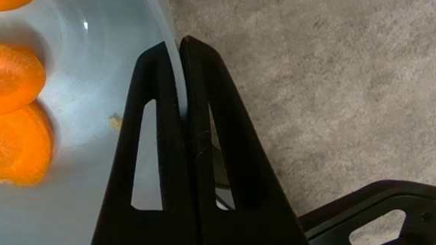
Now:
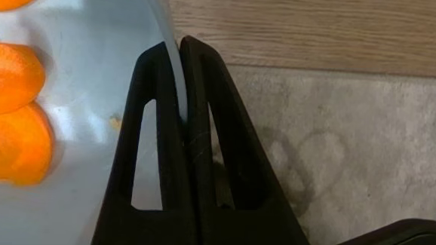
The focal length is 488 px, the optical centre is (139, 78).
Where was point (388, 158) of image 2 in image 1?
[423, 50]
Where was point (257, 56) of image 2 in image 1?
out of view
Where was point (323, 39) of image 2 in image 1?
out of view
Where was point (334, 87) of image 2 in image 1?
out of view
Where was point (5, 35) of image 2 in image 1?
moved
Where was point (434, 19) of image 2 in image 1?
out of view
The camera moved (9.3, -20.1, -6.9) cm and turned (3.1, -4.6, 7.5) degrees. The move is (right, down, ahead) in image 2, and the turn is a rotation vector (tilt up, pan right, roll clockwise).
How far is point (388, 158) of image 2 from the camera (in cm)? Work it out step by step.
Same point in image 1: (423, 50)
Lens distortion: small
Corrected for the turn = (423, 50) rotated by (-3.1, 4.6, -7.5) degrees = (472, 34)
Disparity in y = 34 - 158 = -124 px
Pixels from centre = 34 - 78 = -44 px
Depth = (focal length × move down - pixels from centre × move ahead) / disparity = (488 × (-20.1) - (-44) × (-6.9)) / (-124) = (-9808.8 - 303.6) / (-124) = -10112.4 / (-124) = 81.6 cm
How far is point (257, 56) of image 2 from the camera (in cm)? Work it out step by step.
Same point in image 1: out of view, so can't triangulate
Depth by eye ≈ 77.4 cm
